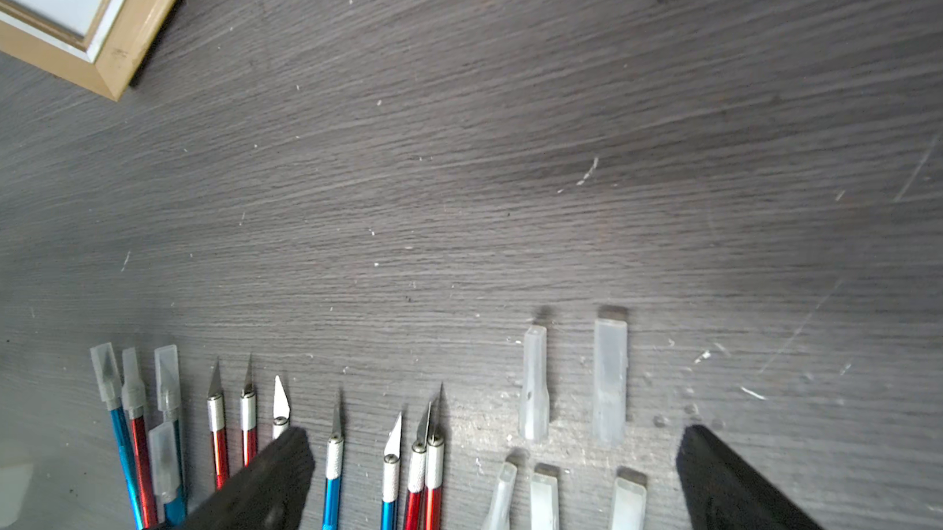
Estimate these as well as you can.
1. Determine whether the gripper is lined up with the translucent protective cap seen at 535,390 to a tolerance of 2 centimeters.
Nope.
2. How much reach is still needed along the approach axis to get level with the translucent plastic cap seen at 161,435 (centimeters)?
Around 11.9 centimeters.
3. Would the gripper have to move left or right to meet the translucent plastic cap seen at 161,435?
Left.
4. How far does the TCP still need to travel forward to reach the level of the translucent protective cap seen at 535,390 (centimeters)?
Around 5.1 centimeters.
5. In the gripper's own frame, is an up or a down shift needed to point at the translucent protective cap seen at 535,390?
Down.
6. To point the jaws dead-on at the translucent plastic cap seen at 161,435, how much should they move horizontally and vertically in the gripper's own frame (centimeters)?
24.5 centimeters to the left, 16.1 centimeters down.
